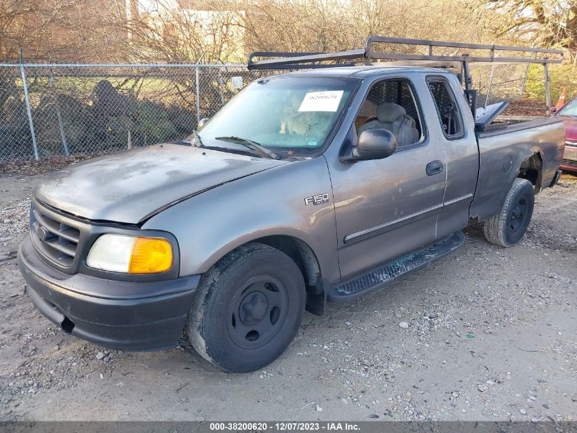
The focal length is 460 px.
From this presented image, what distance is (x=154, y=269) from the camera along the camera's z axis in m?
2.42

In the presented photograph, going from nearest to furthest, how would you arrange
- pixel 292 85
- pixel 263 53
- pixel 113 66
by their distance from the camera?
pixel 292 85 → pixel 263 53 → pixel 113 66

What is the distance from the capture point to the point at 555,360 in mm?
3163

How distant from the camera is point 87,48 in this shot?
1026 centimetres

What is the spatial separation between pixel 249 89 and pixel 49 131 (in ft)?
21.2

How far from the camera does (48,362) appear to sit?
300cm

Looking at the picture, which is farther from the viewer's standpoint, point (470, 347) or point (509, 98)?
point (509, 98)

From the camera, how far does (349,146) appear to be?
3217 millimetres

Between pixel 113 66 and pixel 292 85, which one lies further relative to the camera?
pixel 113 66

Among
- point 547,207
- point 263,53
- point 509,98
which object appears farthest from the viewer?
point 509,98

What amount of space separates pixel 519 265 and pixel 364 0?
34.3 ft

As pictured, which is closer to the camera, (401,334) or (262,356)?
(262,356)

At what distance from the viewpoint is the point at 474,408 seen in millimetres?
2694

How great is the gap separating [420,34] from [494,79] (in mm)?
3022

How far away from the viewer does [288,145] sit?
331cm

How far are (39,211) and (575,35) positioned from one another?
71.7ft

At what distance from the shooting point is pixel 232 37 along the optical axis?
11.8 m

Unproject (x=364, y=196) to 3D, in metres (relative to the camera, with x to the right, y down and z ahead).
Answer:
(0.53, -0.14, 3.25)

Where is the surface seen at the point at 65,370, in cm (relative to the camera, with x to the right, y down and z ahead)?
(-142, 98, 294)

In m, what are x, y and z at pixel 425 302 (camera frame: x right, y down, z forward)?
(1.18, 0.74, 3.95)

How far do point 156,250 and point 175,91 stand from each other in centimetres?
874

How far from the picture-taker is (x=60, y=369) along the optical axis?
9.66 ft

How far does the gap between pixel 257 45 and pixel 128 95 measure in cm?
400
